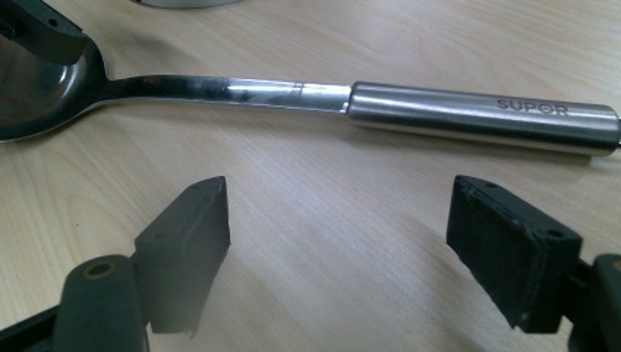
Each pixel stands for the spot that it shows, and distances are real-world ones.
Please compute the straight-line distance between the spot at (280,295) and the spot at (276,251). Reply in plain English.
~1.7 cm
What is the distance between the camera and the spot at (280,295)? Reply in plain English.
I'd estimate 11.6 cm.
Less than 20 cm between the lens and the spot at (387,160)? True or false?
true
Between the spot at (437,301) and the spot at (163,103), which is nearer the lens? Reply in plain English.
the spot at (437,301)
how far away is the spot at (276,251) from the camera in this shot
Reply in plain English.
Estimated at 12.4 cm.
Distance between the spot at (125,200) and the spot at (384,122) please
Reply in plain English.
Best guess: 12.2 cm.
